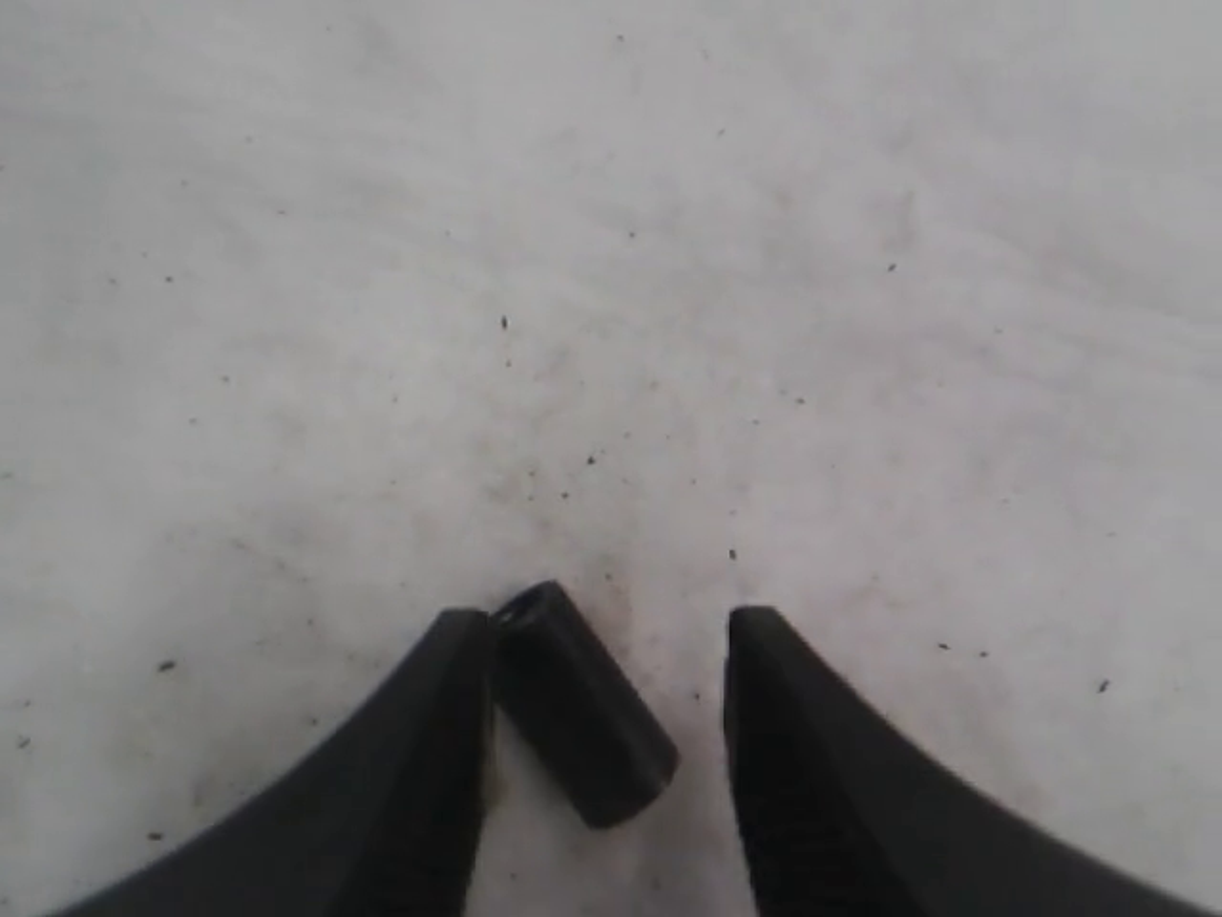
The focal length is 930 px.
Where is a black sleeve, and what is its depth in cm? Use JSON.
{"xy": [583, 705], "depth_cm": 13.8}
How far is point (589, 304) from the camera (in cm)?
16.0
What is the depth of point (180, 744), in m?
0.140
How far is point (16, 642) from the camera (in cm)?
13.6
